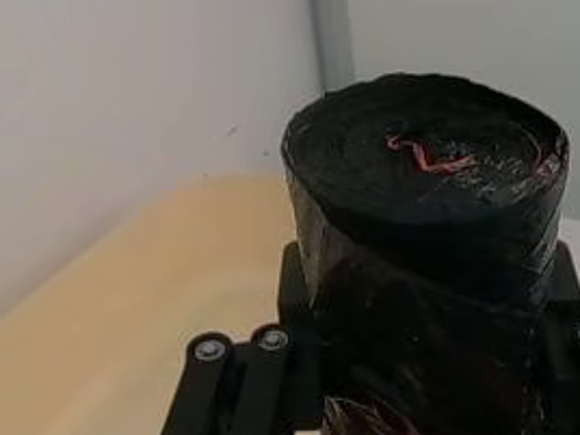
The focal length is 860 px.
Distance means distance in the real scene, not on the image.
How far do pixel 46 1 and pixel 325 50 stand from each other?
1.346ft

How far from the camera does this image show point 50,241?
581 millimetres

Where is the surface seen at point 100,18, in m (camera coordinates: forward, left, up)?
(0.587, 0.124, 0.133)

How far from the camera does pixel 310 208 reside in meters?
0.143

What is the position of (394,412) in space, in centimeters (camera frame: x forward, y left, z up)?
(15.0, -1.9, -3.4)

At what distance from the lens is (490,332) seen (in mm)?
139

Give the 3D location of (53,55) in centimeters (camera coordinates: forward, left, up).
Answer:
(55.3, 14.5, 10.1)

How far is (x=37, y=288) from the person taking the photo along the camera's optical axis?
57.9 centimetres

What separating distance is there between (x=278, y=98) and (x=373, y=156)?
0.704 m

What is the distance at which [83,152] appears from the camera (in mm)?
596

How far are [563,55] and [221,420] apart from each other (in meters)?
0.729

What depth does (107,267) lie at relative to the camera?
1.958ft

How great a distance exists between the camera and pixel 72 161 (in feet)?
1.925

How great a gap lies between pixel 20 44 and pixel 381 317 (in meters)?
0.439

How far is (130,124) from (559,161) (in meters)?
0.527

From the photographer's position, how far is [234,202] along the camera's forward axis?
0.655 meters

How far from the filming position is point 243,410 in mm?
146

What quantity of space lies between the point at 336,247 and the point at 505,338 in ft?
0.106
